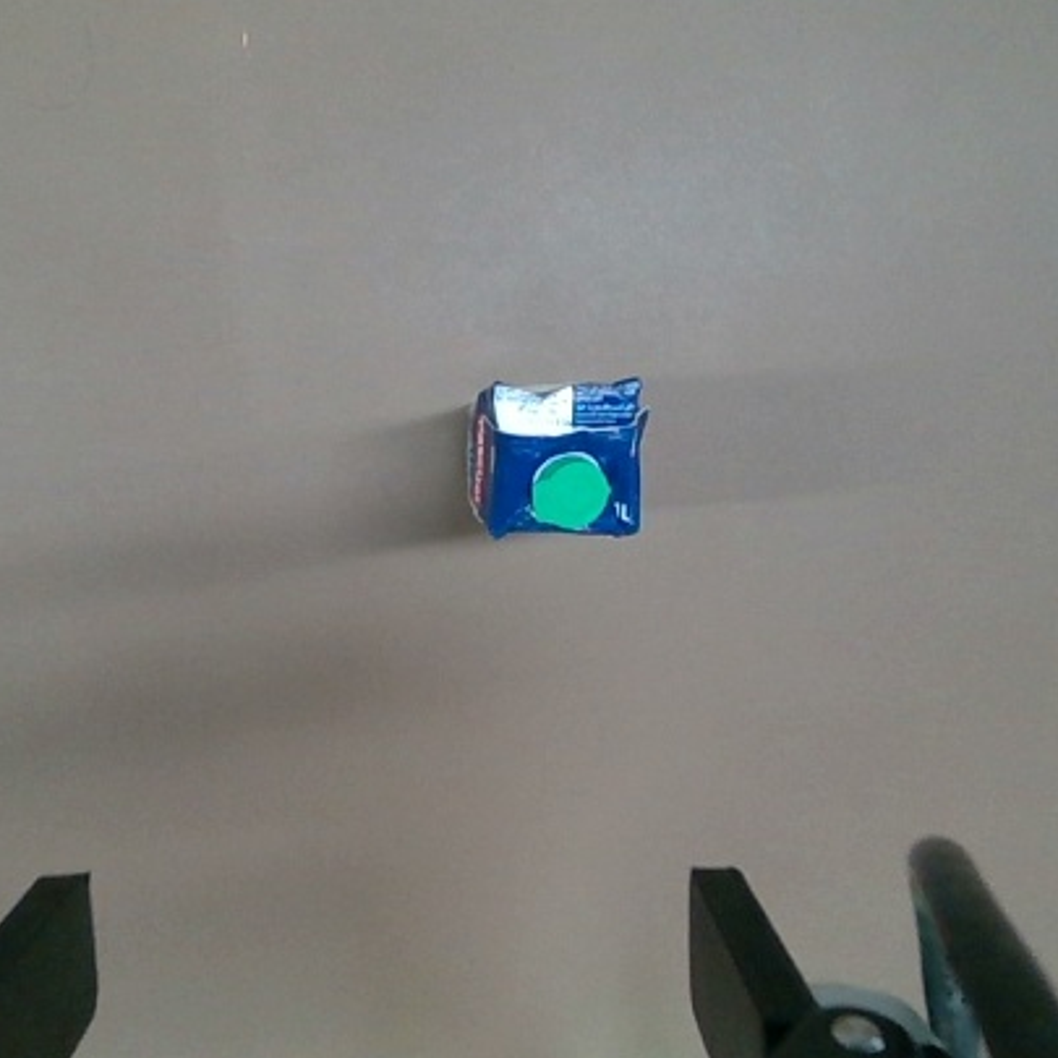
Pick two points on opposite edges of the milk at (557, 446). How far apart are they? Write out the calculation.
Physical size ≈ 6.2 cm
Edge pixels: (556, 389), (559, 532)
Size in pixels = √((559 − 556)² + (532 − 389)²) = 143 px
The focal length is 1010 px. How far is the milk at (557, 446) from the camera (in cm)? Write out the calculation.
Depth = focal length × physical size ÷ size in pixels = 1010 × 6.2 ÷ 143 = 43.8 cm
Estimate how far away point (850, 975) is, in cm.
69.1
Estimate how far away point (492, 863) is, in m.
0.678
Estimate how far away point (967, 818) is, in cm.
67.0
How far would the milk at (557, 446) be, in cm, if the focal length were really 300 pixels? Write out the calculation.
Depth = focal length × physical size ÷ size in pixels = 300 × 6.2 ÷ 143 = 13.0 cm
